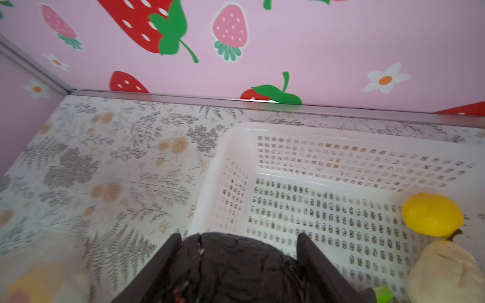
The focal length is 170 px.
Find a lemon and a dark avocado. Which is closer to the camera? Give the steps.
Lemon: pixel (431, 213), depth ≈ 20.5 cm
Dark avocado: pixel (236, 270), depth ≈ 6.9 cm
Depths: 6.9 < 20.5
Closer: dark avocado
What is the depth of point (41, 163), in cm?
45.4
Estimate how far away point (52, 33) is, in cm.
41.1
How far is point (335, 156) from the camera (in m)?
0.243
